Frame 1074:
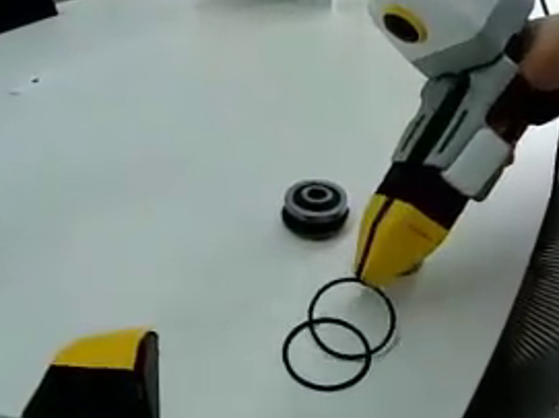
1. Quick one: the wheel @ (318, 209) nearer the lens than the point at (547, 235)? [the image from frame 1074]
Yes
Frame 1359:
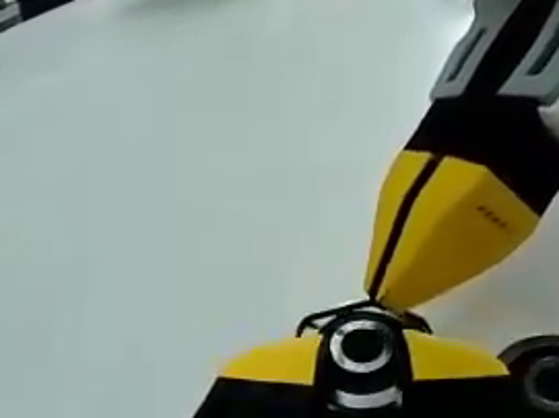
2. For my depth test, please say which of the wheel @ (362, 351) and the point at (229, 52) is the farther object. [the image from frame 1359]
The point at (229, 52)
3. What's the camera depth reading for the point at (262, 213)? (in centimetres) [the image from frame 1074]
30.5 cm
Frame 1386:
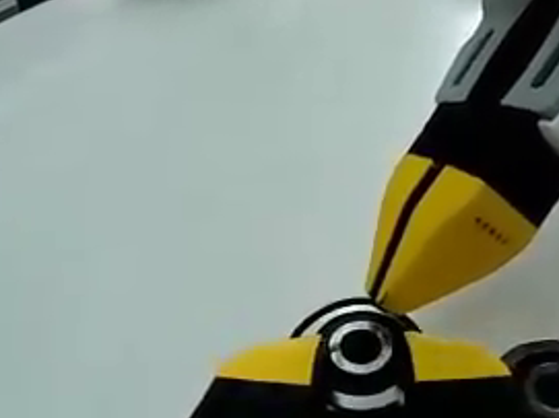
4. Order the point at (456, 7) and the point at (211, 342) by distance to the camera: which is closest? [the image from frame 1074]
The point at (456, 7)
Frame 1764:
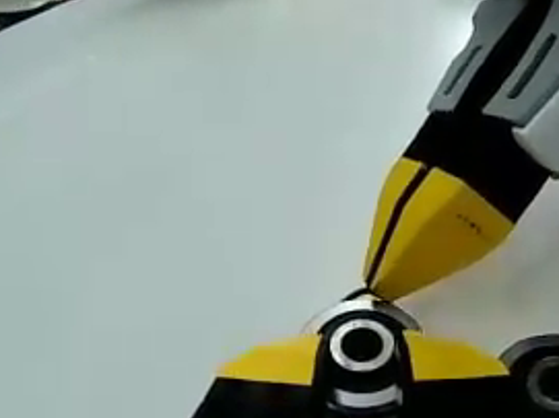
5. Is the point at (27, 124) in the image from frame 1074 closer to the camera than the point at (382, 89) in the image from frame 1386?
No
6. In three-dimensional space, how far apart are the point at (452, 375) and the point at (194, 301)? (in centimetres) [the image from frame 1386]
11.8 cm
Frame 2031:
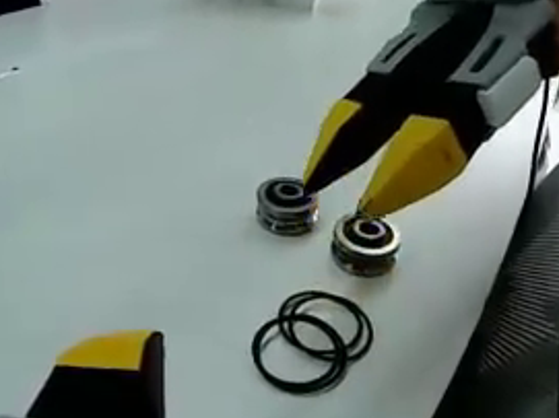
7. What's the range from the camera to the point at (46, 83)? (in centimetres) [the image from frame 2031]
45.8 cm
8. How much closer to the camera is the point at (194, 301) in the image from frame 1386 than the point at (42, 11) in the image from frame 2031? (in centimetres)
59.1 cm
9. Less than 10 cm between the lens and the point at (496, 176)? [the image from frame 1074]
No
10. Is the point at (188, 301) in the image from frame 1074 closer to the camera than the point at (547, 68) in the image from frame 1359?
No
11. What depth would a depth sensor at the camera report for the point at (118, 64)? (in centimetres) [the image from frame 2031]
52.3 cm
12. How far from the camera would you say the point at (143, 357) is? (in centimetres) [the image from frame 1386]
16.1 cm
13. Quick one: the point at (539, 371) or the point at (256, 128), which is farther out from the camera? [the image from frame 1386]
The point at (256, 128)
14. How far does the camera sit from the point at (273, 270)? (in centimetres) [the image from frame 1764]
18.8 cm
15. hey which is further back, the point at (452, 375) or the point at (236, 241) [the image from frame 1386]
The point at (236, 241)
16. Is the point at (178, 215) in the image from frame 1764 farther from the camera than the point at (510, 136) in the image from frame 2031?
No
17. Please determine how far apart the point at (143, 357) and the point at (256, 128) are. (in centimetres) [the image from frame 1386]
16.6 cm
